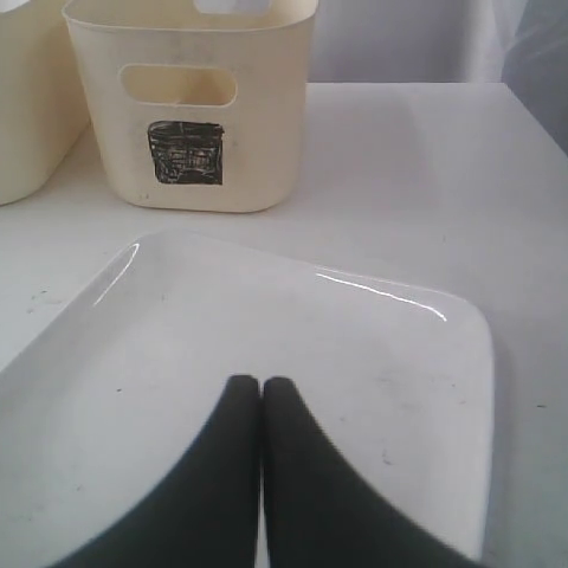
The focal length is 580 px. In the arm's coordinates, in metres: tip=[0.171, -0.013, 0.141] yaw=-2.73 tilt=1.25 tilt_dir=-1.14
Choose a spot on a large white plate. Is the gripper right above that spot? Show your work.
Large white plate: pixel (376, 354)
Where the gripper would land: below the picture
Gap right in the picture ≈ 0.068 m
Gap up in the picture ≈ 0.160 m
Picture right, in the arm's axes = (cos(yaw), sin(yaw)) = (cos(-2.73), sin(-2.73)) = (-0.916, -0.400)
Picture up, in the arm's axes = (-sin(yaw), cos(yaw)) = (0.400, -0.916)
Move = gap right × picture right + gap up × picture up = 0.068 × (-0.916, -0.400) + 0.160 × (0.400, -0.916) = (0.002, -0.174) m
New position = tip + move = (0.171, -0.013) + (0.002, -0.174) = (0.173, -0.187) m
Distance to move = √(0.002² + (-0.174)²) = 0.174 m
Lined up (within 0.02 m)? 0.174 ≥ 0.02, so no
